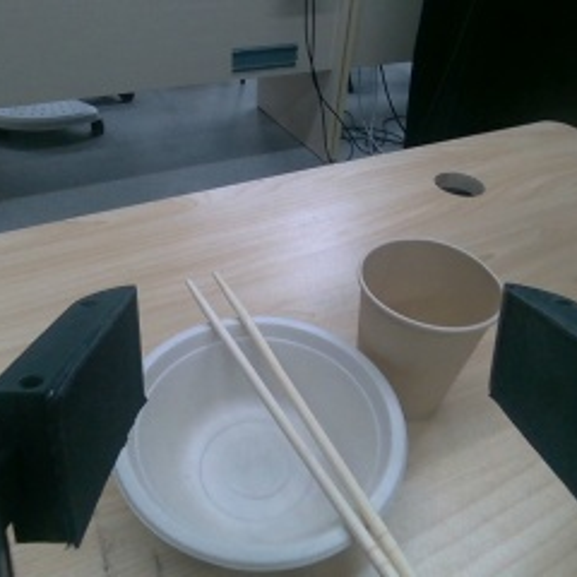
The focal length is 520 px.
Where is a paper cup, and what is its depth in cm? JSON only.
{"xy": [429, 287], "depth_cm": 30.2}
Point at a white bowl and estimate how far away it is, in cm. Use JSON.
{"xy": [224, 494], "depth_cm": 25.4}
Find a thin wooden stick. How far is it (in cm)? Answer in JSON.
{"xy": [337, 498], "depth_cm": 20.3}
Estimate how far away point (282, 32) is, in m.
1.525
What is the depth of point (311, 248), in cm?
42.2
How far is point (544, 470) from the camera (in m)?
0.276
